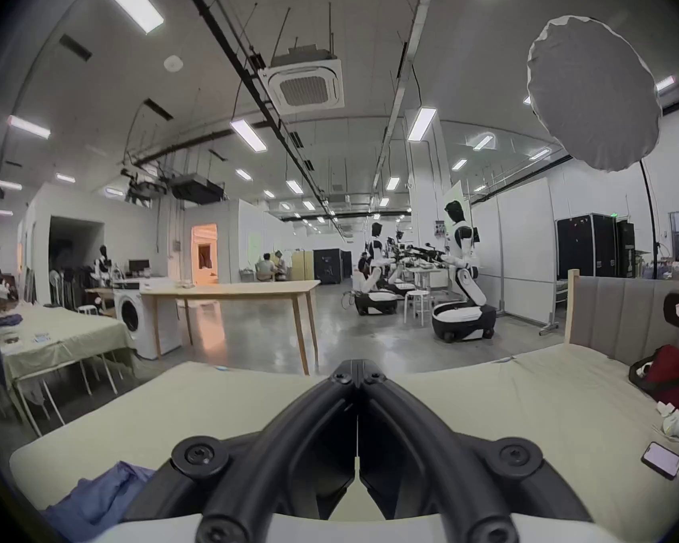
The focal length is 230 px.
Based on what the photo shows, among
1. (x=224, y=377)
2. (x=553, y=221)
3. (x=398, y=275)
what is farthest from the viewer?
(x=398, y=275)

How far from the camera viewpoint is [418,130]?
3645 millimetres

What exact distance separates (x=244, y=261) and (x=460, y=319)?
641.4cm

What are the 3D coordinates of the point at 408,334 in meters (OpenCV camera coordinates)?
(0.835, 0.781, 2.647)

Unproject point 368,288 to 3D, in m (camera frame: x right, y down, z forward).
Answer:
(0.483, 0.283, 3.771)

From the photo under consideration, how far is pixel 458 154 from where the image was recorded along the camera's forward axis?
658.8 centimetres

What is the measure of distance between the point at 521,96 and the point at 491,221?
180.24 inches

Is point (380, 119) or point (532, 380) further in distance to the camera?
point (380, 119)

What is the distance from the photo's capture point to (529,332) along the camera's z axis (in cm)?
194.5

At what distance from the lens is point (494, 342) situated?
1.931 meters

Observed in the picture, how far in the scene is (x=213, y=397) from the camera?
692 millimetres

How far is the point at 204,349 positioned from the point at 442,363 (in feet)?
8.587

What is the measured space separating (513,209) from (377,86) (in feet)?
14.138

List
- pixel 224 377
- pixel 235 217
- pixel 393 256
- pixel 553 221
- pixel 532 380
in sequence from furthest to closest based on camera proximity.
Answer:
pixel 235 217 → pixel 393 256 → pixel 553 221 → pixel 224 377 → pixel 532 380

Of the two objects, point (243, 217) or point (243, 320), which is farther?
point (243, 217)

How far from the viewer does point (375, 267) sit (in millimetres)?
3687

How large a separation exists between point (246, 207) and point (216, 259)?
1970mm

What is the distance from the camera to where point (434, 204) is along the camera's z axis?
541.9cm

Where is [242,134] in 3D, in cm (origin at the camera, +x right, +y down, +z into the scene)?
(-186.5, -253.8, 351.0)

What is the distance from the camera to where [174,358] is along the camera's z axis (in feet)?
6.489

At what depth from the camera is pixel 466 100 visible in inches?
166.70

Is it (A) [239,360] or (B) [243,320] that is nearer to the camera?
(A) [239,360]

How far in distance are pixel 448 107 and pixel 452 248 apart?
521.6 centimetres
